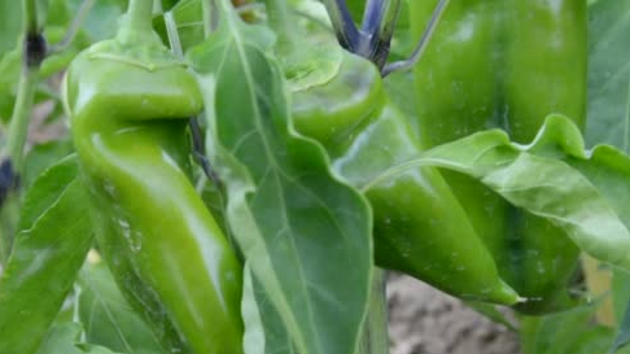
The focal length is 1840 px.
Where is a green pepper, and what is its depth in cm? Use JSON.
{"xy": [406, 197], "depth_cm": 69.3}
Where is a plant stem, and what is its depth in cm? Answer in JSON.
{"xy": [21, 116], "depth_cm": 83.8}
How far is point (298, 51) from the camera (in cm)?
68.1
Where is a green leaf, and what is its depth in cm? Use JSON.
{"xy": [586, 200], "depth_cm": 63.7}
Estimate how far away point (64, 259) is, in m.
0.76
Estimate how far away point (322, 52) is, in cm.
67.8
